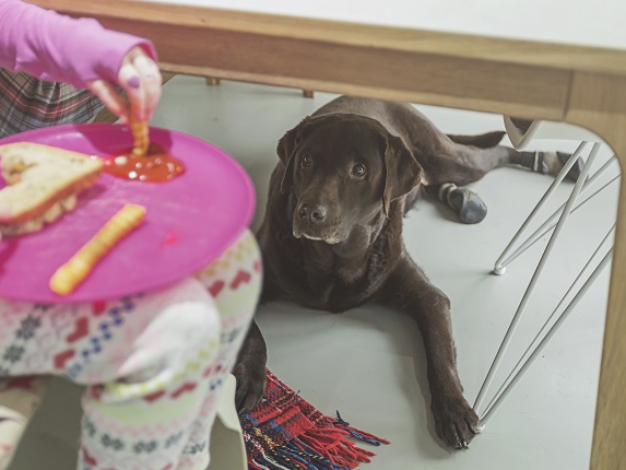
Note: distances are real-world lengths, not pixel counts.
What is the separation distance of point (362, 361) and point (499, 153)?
37.8 inches

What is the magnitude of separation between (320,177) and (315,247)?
0.64ft

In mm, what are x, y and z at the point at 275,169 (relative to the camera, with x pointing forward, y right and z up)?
(1932, -95, 165)

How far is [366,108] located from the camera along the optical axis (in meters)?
1.94

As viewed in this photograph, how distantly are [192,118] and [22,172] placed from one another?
1669mm

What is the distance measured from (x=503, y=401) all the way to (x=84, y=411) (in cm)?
90

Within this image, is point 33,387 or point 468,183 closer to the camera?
point 33,387

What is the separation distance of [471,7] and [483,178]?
56.4 inches

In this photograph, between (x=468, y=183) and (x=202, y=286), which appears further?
(x=468, y=183)

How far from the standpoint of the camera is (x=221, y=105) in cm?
262

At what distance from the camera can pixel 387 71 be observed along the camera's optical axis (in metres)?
0.90

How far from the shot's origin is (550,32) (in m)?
0.85

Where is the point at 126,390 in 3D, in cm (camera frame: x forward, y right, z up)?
(77, -19, -16)

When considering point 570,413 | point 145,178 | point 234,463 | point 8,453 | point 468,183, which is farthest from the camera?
point 468,183

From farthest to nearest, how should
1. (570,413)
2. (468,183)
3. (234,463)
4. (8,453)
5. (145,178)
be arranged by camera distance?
1. (468,183)
2. (570,413)
3. (234,463)
4. (145,178)
5. (8,453)

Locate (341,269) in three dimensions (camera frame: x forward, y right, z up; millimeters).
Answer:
(1735, 64, -78)

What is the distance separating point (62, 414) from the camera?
1.08m

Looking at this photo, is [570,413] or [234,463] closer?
[234,463]

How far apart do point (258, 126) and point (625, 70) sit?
69.2 inches

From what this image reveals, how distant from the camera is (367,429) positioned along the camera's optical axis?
4.92 feet

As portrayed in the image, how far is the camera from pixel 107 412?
0.79 m

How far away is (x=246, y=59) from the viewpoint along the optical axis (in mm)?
941

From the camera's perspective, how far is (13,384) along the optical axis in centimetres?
83
